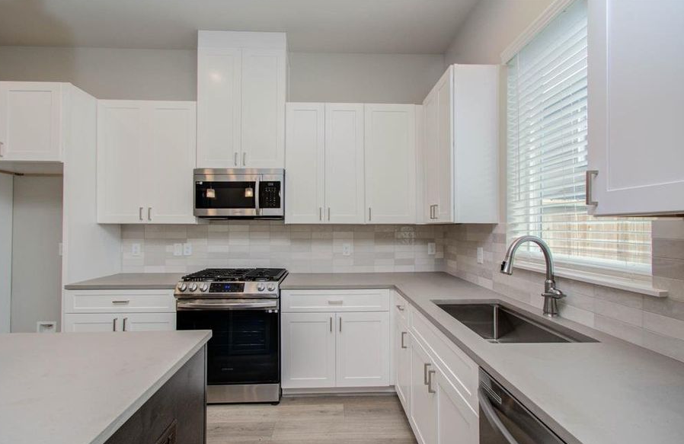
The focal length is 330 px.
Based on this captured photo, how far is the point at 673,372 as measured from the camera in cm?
94

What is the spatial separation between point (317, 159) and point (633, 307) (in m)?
2.17

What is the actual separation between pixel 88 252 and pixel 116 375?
2.24 meters

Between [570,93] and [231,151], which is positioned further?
[231,151]

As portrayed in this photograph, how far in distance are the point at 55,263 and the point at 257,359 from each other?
204 cm

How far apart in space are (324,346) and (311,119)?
1.82 meters

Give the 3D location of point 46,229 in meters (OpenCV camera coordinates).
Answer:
(-2.56, 0.06, 2.85)

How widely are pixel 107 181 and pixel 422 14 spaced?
284 cm

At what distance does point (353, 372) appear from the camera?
2486 millimetres

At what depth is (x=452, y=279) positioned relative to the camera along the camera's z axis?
2617 mm

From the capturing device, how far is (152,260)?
9.82ft

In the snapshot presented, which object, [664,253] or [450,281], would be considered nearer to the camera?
[664,253]

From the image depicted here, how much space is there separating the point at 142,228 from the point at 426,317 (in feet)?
8.68

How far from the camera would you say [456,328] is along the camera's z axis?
134 centimetres

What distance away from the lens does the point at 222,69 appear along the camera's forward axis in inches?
107

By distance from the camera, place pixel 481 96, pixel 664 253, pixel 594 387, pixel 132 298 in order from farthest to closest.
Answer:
pixel 132 298, pixel 481 96, pixel 664 253, pixel 594 387

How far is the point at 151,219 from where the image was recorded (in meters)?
2.73

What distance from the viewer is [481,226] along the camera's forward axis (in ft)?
7.67

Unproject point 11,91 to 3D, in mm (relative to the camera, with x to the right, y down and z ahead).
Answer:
(-2384, -947, 2385)

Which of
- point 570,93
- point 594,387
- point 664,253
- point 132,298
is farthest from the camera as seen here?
point 132,298

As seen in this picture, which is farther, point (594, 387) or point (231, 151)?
point (231, 151)

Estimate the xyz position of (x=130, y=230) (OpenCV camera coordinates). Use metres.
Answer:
(-1.92, 0.08, 2.99)

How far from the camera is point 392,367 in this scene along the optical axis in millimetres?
2494
